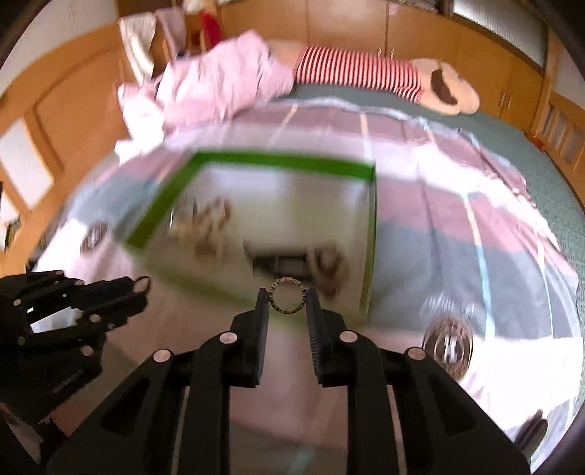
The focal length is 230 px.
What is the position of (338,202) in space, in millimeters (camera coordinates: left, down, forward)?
(-72, -52, 325)

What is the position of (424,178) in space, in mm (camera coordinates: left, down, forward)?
(-252, -112, 355)

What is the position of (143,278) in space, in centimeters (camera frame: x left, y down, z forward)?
(20.4, 5.7, 26.5)

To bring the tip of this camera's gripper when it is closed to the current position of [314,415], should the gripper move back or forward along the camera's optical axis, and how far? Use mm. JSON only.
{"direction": "forward", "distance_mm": 37}

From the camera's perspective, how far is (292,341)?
214 mm

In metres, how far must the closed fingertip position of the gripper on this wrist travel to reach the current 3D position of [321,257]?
0.130

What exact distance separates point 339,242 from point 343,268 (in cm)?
4.5

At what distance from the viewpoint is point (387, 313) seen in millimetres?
223

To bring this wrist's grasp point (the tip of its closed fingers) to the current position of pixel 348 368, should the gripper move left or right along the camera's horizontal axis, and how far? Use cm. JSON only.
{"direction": "right", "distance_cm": 1.9}

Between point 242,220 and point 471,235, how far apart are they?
1.184 feet

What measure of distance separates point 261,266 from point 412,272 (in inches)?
7.33

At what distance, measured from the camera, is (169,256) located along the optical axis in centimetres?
28.5

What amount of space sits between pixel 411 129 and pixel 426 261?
401 mm

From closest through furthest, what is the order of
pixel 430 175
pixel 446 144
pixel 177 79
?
pixel 430 175, pixel 446 144, pixel 177 79

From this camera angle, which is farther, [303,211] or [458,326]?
[303,211]

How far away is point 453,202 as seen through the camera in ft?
1.040

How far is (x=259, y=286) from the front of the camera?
25.5 cm

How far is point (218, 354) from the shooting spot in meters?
0.067

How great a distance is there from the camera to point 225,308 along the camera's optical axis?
240 millimetres

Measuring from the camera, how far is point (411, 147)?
0.421m

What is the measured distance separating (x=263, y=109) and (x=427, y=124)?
1.548ft

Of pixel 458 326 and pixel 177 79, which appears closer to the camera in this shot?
pixel 458 326

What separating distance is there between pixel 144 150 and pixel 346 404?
0.626 metres

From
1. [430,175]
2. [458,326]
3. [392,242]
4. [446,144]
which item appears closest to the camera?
[458,326]

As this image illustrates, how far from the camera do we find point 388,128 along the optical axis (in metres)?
0.481

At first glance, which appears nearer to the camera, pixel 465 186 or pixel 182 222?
pixel 182 222

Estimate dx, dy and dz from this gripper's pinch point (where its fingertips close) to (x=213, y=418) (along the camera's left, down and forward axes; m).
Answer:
(0.020, 0.009, -0.088)
